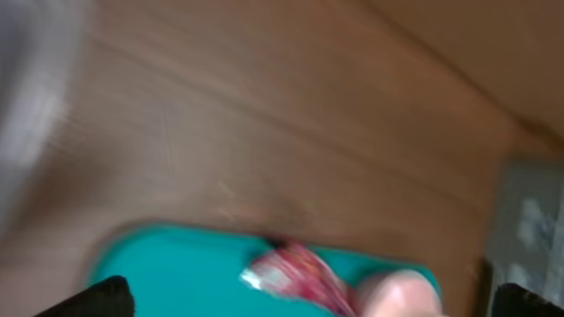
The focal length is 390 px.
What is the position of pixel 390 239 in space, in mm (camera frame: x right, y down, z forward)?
(134, 100, 463)

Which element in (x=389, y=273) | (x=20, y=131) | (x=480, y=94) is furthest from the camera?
(x=480, y=94)

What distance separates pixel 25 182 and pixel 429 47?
0.442 meters

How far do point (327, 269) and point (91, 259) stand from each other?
8.33 inches

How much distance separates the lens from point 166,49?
1.047ft

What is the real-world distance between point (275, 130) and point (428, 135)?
228mm

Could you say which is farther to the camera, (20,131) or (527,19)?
(527,19)

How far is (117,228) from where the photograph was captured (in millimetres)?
308

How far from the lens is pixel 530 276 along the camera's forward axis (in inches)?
19.45

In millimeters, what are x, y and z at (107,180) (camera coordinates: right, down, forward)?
(-132, 17, 303)

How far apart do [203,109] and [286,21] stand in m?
0.120

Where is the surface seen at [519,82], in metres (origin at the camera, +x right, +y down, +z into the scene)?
(0.316, -0.102, 0.484)

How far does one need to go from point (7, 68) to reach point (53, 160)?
0.066m

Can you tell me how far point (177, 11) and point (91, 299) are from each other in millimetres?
286

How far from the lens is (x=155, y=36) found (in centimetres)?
31.5

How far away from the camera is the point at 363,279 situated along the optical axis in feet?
1.405

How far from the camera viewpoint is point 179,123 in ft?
1.076

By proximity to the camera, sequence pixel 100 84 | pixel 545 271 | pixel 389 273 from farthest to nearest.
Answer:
pixel 545 271
pixel 389 273
pixel 100 84

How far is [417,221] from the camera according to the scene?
48.8 centimetres

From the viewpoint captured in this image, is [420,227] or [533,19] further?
[420,227]

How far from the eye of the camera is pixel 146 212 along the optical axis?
318mm

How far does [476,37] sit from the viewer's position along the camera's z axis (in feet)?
1.362

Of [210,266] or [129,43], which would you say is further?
[210,266]
